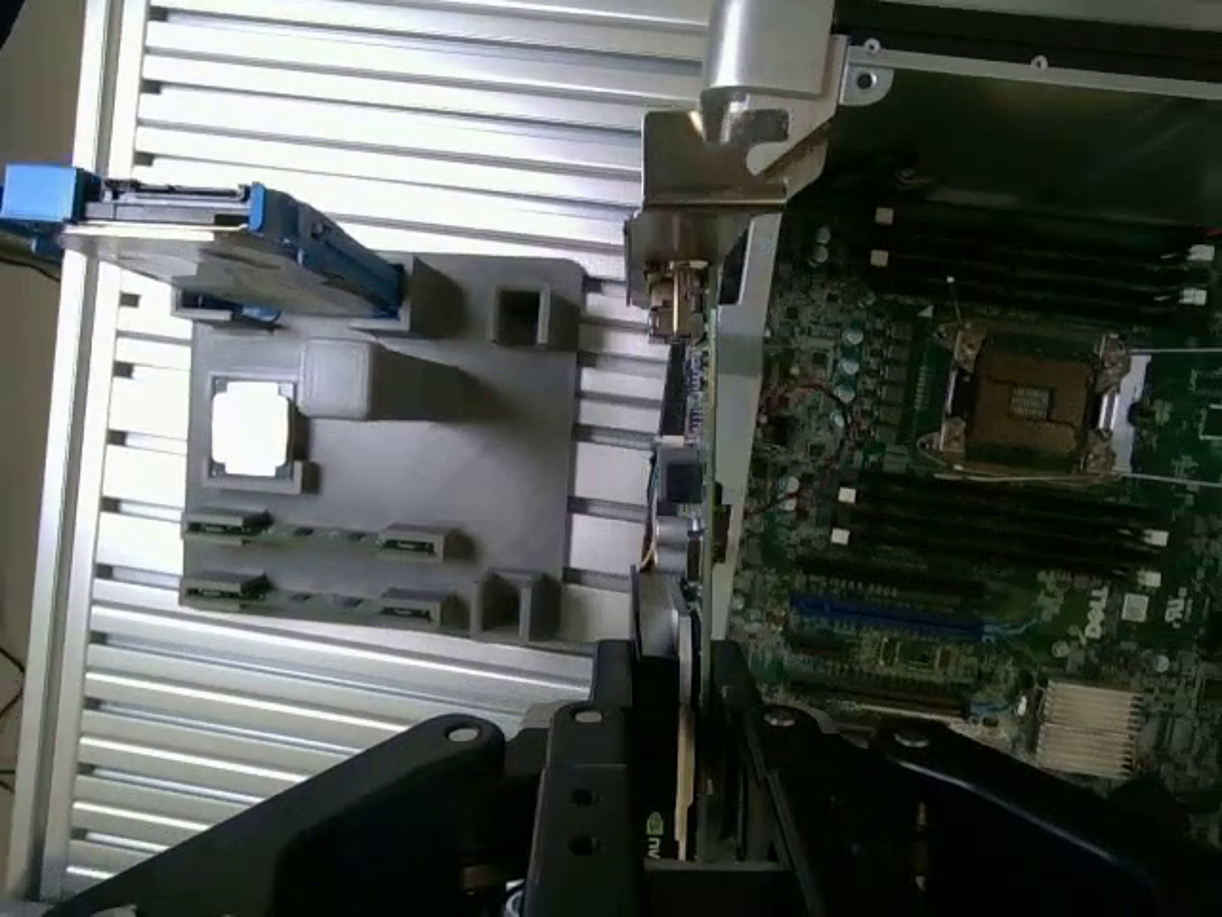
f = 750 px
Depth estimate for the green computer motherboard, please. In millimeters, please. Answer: 373 millimetres
